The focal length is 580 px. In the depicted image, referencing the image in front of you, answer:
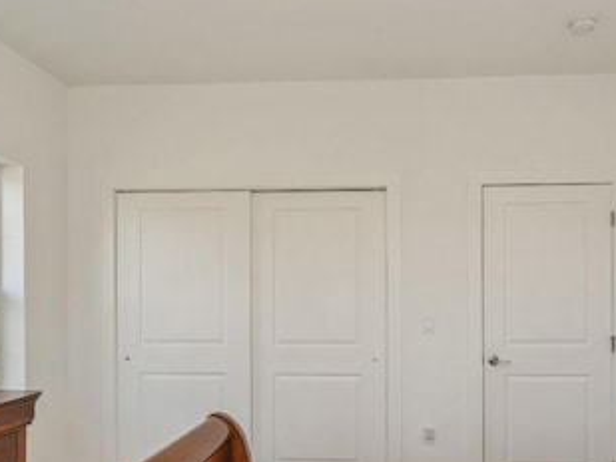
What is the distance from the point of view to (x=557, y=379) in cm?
337

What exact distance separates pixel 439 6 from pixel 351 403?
227cm

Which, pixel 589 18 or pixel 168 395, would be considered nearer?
pixel 589 18

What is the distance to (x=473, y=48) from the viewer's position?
3227 millimetres

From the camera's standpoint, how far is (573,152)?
11.5 feet

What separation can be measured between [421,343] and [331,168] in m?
1.22

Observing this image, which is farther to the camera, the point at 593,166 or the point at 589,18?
the point at 593,166

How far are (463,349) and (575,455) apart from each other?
3.06 ft

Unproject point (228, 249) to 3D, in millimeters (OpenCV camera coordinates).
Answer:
(-489, 137, 3761)

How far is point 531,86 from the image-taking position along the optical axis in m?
3.58

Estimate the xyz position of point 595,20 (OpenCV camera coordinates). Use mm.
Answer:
(1407, -1010, 2896)

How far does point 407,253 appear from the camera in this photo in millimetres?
3592

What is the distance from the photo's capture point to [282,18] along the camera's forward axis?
9.85 feet

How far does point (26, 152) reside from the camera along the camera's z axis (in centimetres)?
355

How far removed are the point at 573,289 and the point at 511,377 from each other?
0.65m

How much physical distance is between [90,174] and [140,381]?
1359 mm

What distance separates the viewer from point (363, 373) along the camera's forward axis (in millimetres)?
3572

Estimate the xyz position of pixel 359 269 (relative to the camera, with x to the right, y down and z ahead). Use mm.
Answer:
(338, 256, 3665)

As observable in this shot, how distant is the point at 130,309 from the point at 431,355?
193 cm

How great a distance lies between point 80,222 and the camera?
3.90m

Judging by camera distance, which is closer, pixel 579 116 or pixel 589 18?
pixel 589 18
